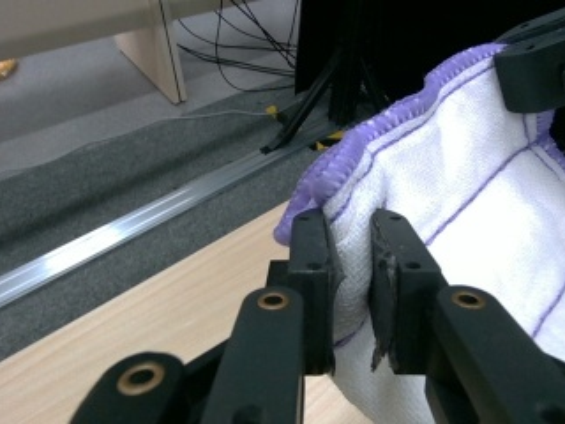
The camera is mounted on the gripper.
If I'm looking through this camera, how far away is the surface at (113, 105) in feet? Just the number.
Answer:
5.1
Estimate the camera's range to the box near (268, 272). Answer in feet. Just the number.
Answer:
Box not found.
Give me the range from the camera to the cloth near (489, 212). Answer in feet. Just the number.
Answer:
0.4
